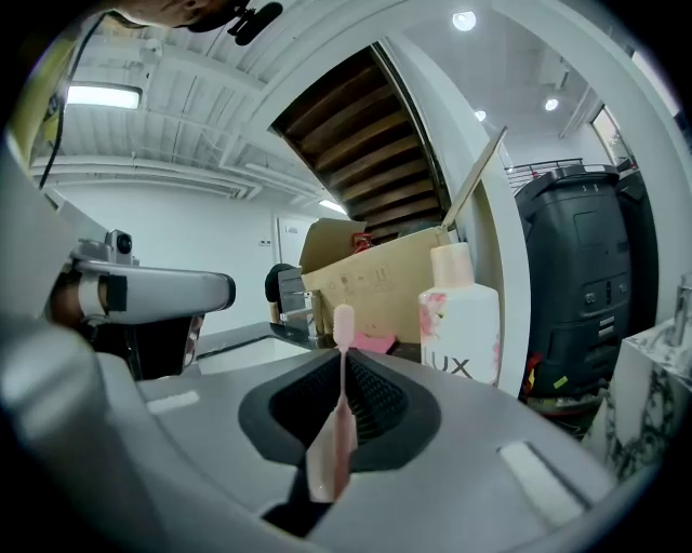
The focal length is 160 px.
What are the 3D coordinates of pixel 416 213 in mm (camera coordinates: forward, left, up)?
(2006, -928, 785)

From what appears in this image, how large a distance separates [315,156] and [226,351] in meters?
2.04

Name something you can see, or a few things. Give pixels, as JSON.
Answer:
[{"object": "pale pink toothbrush", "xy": [338, 423]}]

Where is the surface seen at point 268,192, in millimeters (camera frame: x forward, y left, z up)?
(2585, 1388, 1419)

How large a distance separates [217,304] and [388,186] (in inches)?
82.90

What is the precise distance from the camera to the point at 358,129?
1335 millimetres

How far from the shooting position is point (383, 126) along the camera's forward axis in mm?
1214

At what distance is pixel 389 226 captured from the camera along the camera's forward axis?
2.32 meters

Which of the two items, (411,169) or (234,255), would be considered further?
(234,255)

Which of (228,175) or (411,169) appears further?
(228,175)

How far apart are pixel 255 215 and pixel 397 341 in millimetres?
2834

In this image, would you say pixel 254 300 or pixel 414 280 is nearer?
pixel 414 280

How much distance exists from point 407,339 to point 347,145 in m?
1.84

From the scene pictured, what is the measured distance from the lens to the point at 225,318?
78.38 inches

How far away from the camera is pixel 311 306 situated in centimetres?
52.4

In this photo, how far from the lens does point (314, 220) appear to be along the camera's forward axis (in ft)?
10.88

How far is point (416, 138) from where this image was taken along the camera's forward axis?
1231 millimetres

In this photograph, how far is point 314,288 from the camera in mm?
577
